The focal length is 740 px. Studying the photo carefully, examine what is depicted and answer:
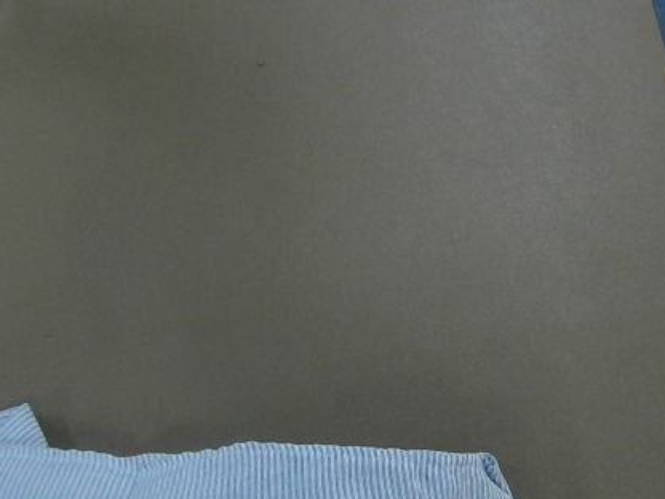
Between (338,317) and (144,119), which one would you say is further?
(144,119)

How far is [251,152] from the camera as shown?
0.38 metres

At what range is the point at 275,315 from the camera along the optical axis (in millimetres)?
348

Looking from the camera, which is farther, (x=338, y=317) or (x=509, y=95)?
(x=509, y=95)

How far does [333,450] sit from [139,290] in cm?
12.5

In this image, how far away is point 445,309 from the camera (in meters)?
0.34

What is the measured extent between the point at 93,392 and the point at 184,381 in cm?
4.3

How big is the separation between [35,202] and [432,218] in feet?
0.67

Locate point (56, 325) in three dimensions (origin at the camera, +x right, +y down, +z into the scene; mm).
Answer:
(-131, 36, 363)

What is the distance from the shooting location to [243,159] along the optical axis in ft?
1.25

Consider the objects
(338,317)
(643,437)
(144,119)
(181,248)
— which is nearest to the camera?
(643,437)

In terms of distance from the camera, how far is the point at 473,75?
14.91 inches

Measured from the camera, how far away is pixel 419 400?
323 millimetres

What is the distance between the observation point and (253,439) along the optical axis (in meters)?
0.33

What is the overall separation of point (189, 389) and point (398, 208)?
5.09 inches

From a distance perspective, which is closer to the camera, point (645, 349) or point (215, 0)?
point (645, 349)

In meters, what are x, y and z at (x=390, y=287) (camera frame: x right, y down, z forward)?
(0.027, 0.018, 0.344)

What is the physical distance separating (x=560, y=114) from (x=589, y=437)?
15.8 cm

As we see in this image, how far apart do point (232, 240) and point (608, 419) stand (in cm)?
19.2

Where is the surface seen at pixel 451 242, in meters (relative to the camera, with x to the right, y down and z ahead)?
(0.057, -0.003, 0.348)

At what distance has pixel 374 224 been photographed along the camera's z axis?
0.36m

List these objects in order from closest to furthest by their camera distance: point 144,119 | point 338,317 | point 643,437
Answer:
1. point 643,437
2. point 338,317
3. point 144,119

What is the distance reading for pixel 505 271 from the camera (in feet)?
1.11
